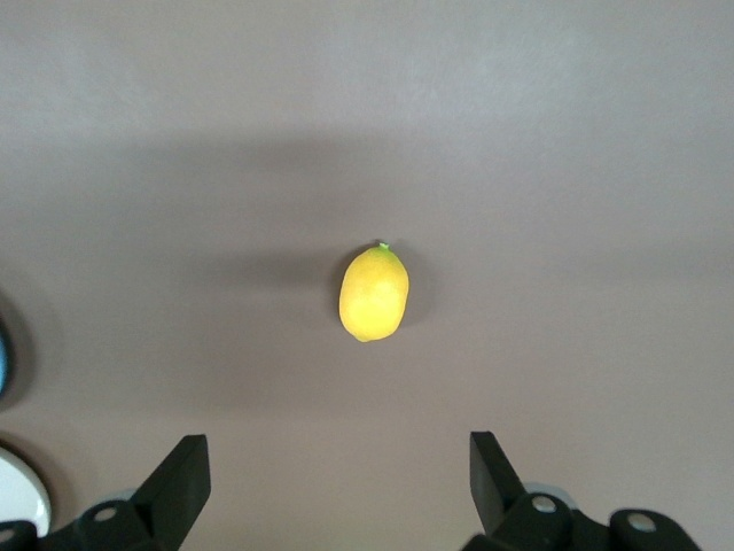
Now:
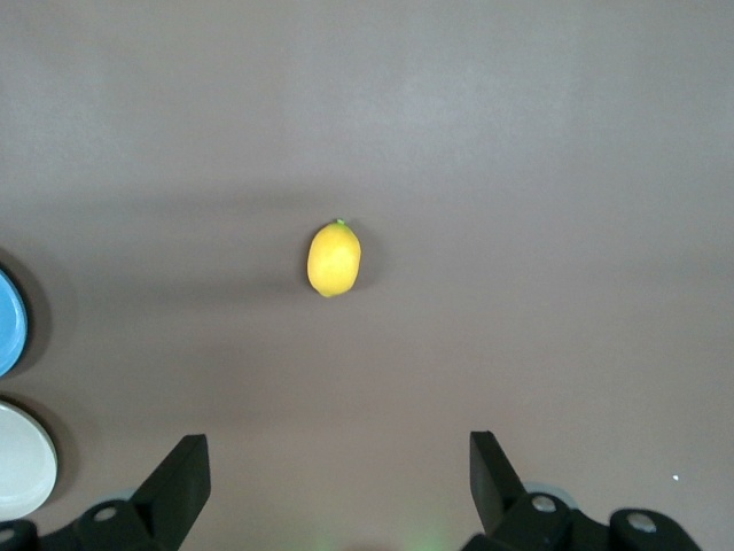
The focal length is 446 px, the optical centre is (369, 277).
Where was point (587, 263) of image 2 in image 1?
[702, 301]
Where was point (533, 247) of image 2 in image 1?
[632, 279]
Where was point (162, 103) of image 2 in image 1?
[154, 89]
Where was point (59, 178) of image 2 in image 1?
[31, 183]
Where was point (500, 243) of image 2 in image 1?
[588, 274]
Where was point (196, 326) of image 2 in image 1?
[203, 363]
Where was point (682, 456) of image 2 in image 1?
out of view
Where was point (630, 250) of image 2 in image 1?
out of view
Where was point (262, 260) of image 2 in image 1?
[282, 287]
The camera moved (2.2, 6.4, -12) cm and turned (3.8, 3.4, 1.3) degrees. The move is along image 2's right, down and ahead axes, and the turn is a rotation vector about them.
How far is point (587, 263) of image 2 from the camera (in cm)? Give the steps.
Match in image 1: (702, 301)
Lens distortion: small
Corrected for the turn = (702, 301) rotated by (-3.8, -3.4, -1.3) degrees = (665, 322)
Disparity in x = 665 - 587 = 78 px
Pixels from centre = 665 - 369 = 296 px
Depth = (focal length * move right - pixels from centre * move ahead) / disparity = (446 * 2.2 - 296 * (-12)) / 78 = (981.2 - (-3552)) / 78 = 4533.2 / 78 = 58.1 cm
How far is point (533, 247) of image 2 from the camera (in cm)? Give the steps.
Match in image 1: (632, 279)
Lens distortion: small
Corrected for the turn = (632, 279) rotated by (-3.8, -3.4, -1.3) degrees = (598, 303)
Disparity in x = 598 - 533 = 65 px
Pixels from centre = 598 - 369 = 229 px
Depth = (focal length * move right - pixels from centre * move ahead) / disparity = (446 * 2.2 - 229 * (-12)) / 65 = (981.2 - (-2748)) / 65 = 3729.2 / 65 = 57.4 cm
